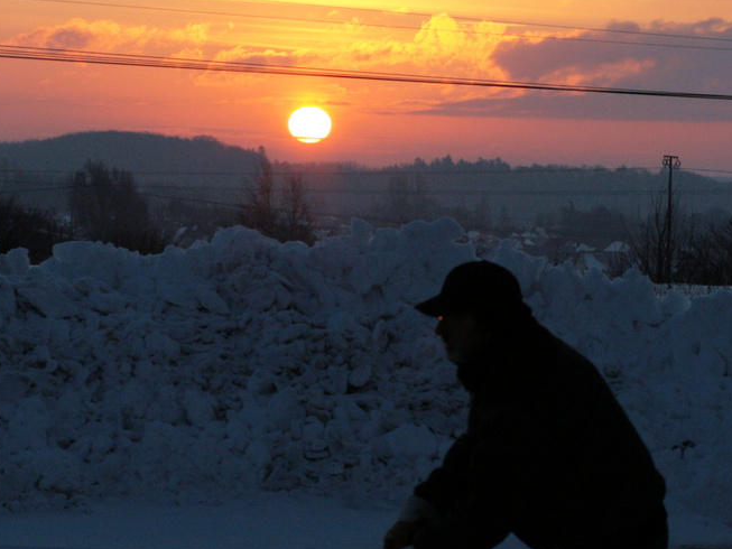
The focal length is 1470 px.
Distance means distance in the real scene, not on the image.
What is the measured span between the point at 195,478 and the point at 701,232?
168ft

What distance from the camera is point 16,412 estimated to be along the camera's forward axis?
12208 mm

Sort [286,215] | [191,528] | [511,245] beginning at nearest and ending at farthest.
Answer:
[191,528]
[511,245]
[286,215]

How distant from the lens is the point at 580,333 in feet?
47.0

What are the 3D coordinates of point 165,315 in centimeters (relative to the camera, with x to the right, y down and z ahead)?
(-190, 38, 1381)

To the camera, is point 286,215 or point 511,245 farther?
point 286,215

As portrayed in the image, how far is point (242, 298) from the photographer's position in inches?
555

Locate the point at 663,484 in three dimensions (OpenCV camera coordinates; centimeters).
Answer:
(84, 60, 427)

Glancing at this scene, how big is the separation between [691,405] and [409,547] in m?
9.58

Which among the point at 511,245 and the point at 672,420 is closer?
the point at 672,420

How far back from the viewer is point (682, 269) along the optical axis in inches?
1956

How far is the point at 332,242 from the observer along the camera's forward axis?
14.8 meters

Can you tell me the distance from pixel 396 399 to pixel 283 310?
1.51 metres

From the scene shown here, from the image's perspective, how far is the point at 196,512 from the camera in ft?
37.3

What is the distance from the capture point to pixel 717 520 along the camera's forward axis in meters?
11.7

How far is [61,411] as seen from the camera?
40.5ft

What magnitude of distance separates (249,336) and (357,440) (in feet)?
5.28

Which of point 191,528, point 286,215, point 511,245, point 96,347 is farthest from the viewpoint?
point 286,215

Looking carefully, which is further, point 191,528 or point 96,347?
point 96,347

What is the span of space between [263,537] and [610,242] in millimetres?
59629

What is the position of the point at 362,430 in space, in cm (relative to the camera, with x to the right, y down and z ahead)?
(-4, 133, 1268)

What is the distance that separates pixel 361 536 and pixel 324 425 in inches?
81.0

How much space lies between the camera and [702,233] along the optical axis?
5955cm
